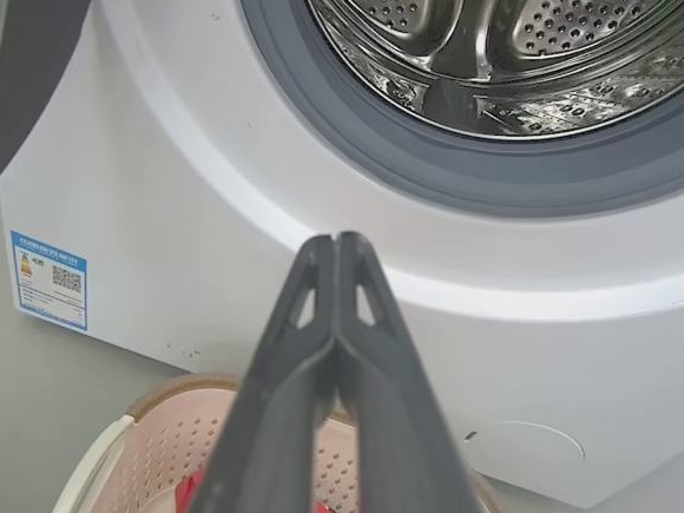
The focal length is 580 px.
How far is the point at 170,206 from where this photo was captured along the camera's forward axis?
16.76 inches

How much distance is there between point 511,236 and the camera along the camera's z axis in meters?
0.408

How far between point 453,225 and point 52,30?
0.897ft

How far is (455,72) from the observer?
73.4 cm

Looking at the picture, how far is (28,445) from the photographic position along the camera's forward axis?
1.707 ft

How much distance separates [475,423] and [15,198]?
1.420ft

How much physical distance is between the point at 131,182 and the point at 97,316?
18.2 cm

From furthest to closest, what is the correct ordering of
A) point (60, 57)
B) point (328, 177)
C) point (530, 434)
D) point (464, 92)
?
point (464, 92)
point (530, 434)
point (328, 177)
point (60, 57)

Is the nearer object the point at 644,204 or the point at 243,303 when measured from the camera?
the point at 644,204

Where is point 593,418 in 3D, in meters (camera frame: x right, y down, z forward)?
(0.211, 0.136, 0.496)

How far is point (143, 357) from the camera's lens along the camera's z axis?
0.601m

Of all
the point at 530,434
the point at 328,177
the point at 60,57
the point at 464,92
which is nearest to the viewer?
the point at 60,57

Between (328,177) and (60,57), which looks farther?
(328,177)

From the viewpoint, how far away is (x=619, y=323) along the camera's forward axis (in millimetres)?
412

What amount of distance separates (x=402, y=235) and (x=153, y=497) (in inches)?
12.16

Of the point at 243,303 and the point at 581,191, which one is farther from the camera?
the point at 243,303

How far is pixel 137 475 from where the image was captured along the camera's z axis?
0.458 metres

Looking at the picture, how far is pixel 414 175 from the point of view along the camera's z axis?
0.390 metres

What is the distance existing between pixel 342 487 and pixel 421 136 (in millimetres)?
283

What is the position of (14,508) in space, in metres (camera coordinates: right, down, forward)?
(-0.267, 0.206, 0.486)

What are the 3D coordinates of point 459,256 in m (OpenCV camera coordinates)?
(0.085, 0.000, 0.428)

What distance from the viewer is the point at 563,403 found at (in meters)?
0.491

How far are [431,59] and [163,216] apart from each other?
0.443 m
